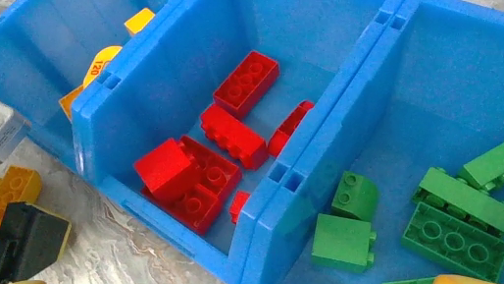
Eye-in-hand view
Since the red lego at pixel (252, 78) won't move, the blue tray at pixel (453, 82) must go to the left in the image to meet it.
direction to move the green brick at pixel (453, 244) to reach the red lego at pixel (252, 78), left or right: left
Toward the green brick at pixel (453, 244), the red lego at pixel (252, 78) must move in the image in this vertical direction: down.
